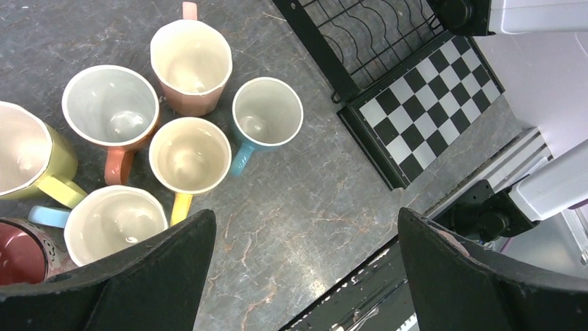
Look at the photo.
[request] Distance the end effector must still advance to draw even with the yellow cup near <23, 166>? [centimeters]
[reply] 12.6 centimeters forward.
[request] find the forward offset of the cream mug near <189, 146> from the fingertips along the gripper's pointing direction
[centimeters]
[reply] Close to 20.4 centimeters.
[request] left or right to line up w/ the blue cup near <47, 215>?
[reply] For the blue cup near <47, 215>, it's left.
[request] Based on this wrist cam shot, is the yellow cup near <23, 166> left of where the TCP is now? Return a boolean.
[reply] True
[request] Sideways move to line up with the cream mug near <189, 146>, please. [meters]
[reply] My estimate is 0.149 meters to the left.
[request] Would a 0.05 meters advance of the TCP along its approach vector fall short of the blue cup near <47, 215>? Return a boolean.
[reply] True
